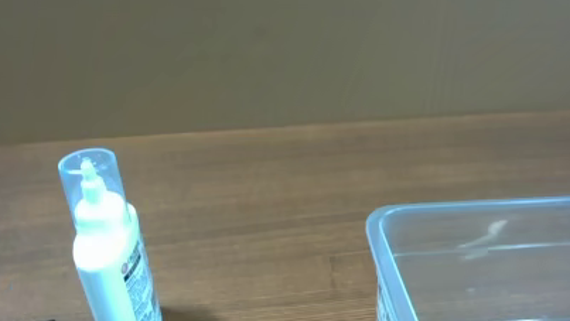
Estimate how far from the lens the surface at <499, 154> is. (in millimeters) Roughly 538 millimeters.
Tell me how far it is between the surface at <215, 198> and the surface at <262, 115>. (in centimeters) ~18 centimeters
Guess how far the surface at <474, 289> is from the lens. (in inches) Approximately 12 inches.
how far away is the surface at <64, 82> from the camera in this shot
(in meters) It's about 0.57 meters away.
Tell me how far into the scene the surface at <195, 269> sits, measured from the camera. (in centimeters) It's roughly 37 centimeters from the lens.
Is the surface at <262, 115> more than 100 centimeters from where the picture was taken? No
